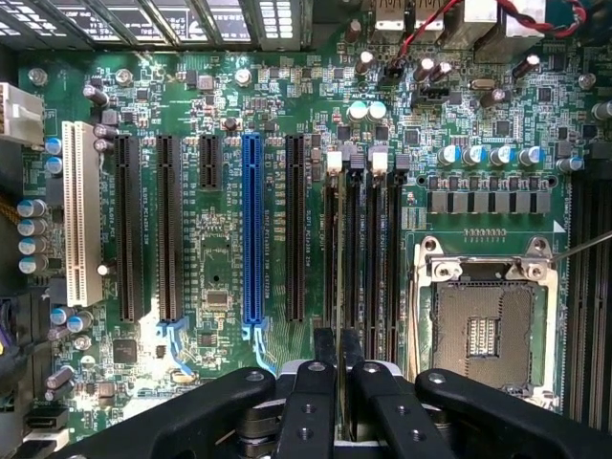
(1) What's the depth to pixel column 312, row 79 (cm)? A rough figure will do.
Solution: 18
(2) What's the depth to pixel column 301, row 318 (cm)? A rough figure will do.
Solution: 18
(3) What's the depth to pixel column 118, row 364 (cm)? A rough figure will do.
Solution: 19
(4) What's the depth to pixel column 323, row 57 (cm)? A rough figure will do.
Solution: 18
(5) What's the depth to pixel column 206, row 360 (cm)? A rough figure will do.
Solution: 19
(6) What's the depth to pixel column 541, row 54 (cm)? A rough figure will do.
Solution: 18
